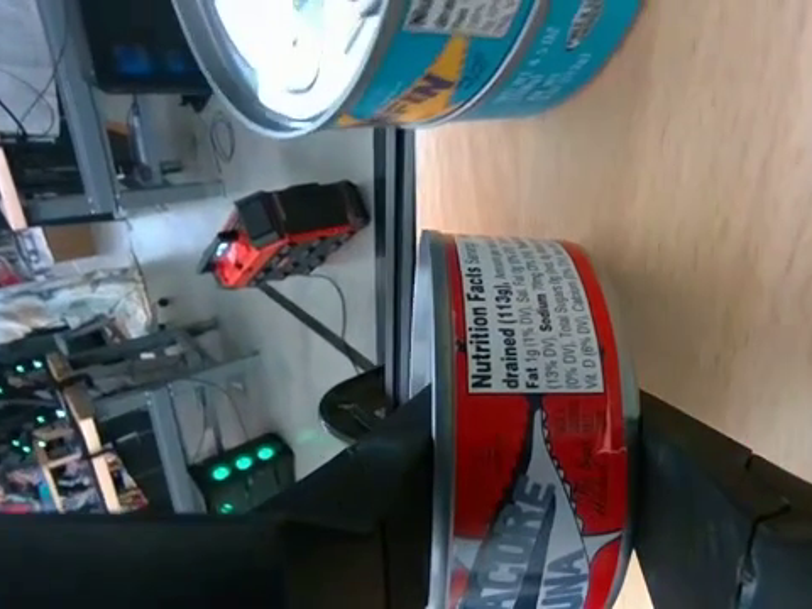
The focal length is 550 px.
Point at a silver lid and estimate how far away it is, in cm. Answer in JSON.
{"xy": [281, 49], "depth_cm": 9.3}
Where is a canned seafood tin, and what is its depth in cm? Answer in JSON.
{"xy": [525, 366], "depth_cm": 8.5}
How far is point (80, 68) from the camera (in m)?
2.01
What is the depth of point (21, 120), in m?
2.22
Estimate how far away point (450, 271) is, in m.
0.09
